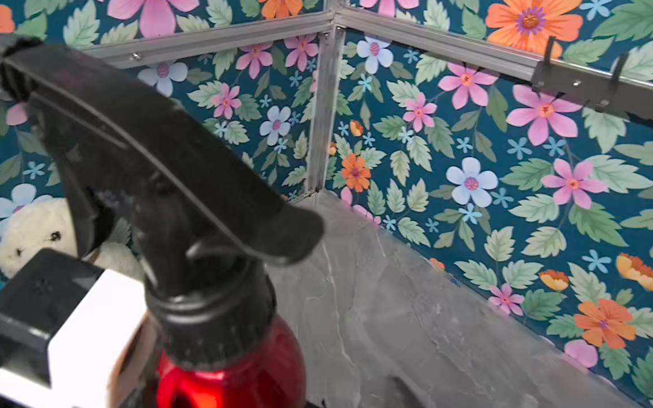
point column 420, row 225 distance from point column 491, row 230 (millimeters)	135
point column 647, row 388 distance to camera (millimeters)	669
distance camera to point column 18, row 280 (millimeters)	108
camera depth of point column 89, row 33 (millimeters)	464
